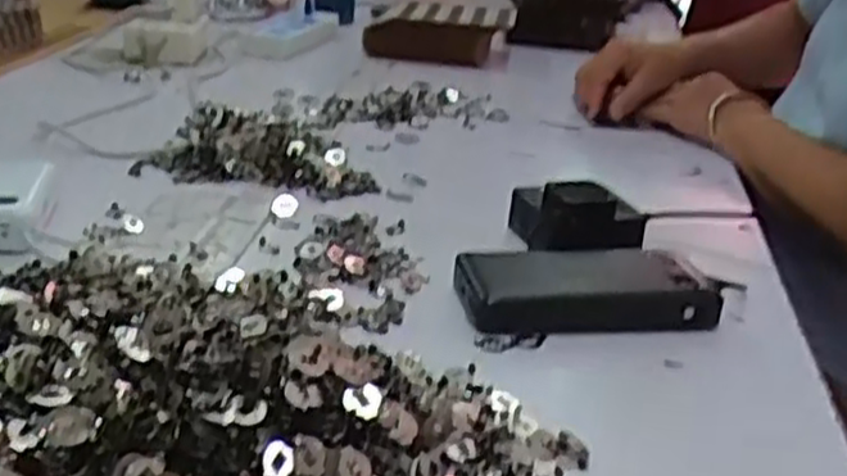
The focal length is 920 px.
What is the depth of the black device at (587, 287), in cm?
58.3
